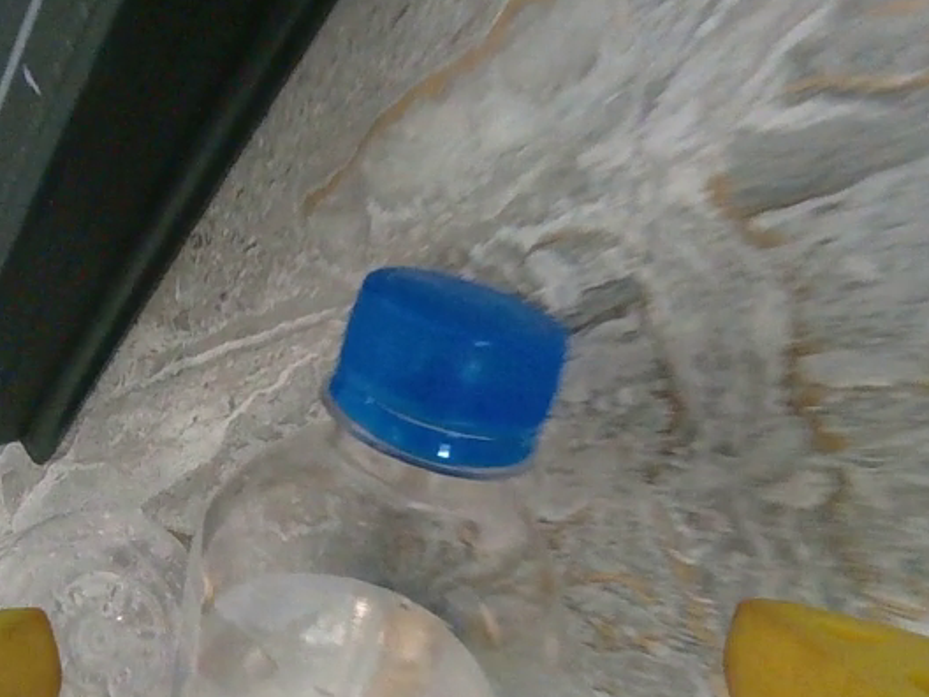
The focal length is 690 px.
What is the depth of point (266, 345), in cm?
15.2
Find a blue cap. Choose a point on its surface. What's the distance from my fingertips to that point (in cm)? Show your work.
Where the fingertips would meet: at (393, 639), depth ≈ 9.3 cm
Blue cap: at (451, 365), depth ≈ 8.2 cm
Ahead = object depth − fingertip depth = 8.2 − 9.3 = -1.1 cm
Right of the fingertips ≈ 0.7 cm
Down from the fingertips ≈ -3.7 cm
Total distance = √(ahead² + right² + down²) = √((-1.1)² + 0.7² + (-3.7)²) = 3.9 cm
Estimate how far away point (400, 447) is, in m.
0.086
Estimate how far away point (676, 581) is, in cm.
11.8
